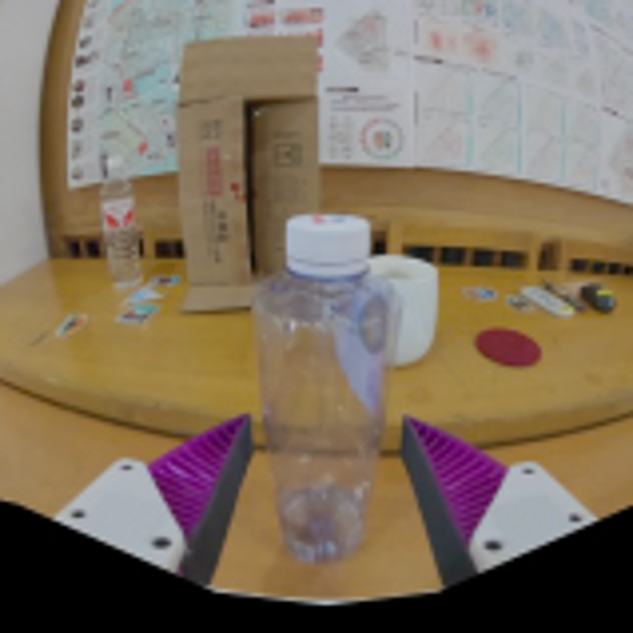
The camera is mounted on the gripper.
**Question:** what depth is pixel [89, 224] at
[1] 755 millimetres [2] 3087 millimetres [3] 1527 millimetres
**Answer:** [1]

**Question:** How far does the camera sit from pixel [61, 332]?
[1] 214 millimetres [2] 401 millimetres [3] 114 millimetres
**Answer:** [2]

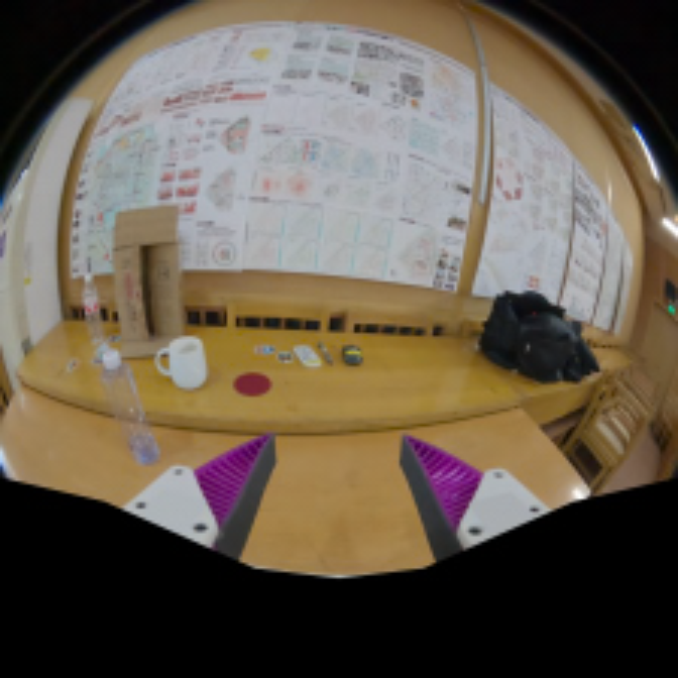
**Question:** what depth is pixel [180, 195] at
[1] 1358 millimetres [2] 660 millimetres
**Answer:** [2]

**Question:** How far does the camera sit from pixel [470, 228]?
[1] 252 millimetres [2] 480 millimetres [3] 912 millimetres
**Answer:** [3]

